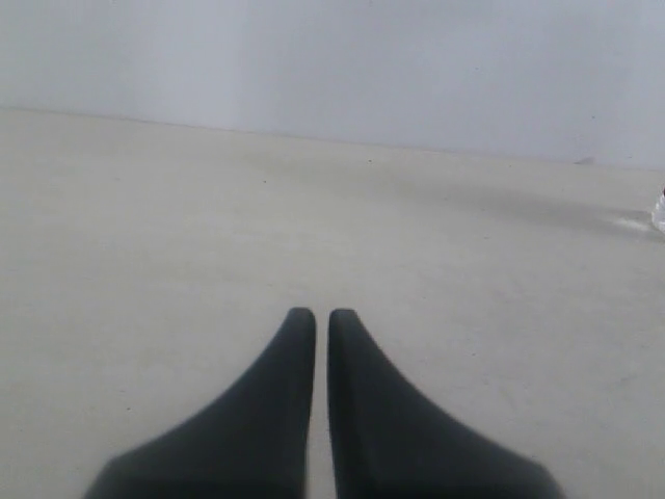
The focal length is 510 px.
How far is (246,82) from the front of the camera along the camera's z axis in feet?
2.10

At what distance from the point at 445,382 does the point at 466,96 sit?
415 millimetres

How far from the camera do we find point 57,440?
289 mm

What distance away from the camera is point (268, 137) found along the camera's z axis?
682 millimetres

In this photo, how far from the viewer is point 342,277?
445mm

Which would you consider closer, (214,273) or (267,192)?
(214,273)

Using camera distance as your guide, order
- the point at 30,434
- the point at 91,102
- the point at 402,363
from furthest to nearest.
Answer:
the point at 91,102 → the point at 402,363 → the point at 30,434

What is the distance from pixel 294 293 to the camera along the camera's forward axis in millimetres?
418

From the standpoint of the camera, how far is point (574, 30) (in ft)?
2.00

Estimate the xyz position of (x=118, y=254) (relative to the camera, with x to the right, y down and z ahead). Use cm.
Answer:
(-18.0, 2.3, 43.7)

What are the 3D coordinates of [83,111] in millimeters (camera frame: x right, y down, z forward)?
(-316, -147, 662)

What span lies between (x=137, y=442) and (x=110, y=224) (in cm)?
23.8

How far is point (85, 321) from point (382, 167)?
1.279 feet

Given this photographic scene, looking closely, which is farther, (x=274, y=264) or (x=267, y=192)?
(x=267, y=192)

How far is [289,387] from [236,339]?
0.995 feet

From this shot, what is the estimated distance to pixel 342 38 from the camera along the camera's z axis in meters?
0.61

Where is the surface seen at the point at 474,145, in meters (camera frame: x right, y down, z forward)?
(0.195, -0.110, 0.695)

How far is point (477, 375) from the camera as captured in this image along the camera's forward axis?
365 mm

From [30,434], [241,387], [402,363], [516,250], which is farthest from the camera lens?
[516,250]

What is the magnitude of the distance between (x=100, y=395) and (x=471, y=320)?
0.27 m

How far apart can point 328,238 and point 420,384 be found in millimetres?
182

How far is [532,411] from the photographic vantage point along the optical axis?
1.128 feet
